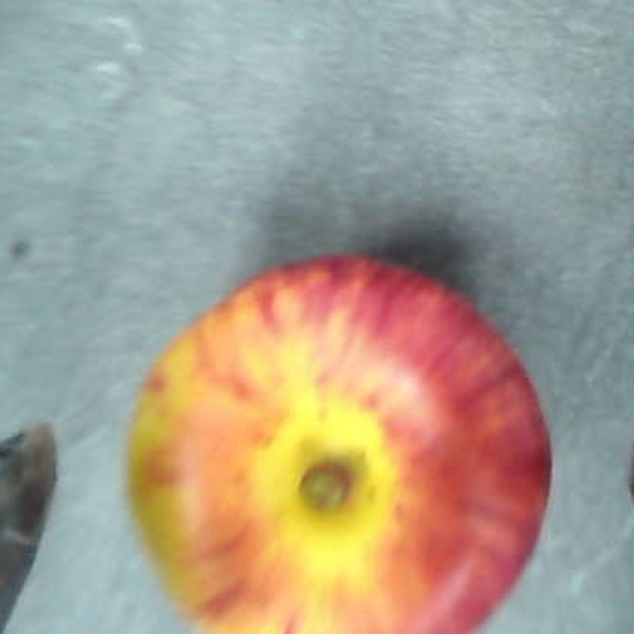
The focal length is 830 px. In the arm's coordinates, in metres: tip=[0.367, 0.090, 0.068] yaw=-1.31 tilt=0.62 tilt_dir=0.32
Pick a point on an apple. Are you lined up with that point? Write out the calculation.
Apple: at (341, 467)
Where the gripper would land if lowered straight down: (347, 447)
Gap right in the image: about 0.000 m
Gap up in the image: about -0.003 m
Image right, in the arm's axes = (cos(yaw), sin(yaw)) = (cos(-1.31), sin(-1.31)) = (0.258, -0.966)
Image up, in the arm's axes = (-sin(yaw), cos(yaw)) = (0.966, 0.258)
Move = gap right * image right + gap up * image up = 0.000 * (0.258, -0.966) + (-0.003) * (0.966, 0.258) = (-0.003, -0.001) m
Goal = tip + move = (0.367, 0.090) + (-0.003, -0.001) = (0.364, 0.089) m
Distance to move = sqrt((-0.003)^2 + (-0.001)^2) = 0.003 m
Lined up (within 0.02 m)? 0.003 < 0.02, so yes
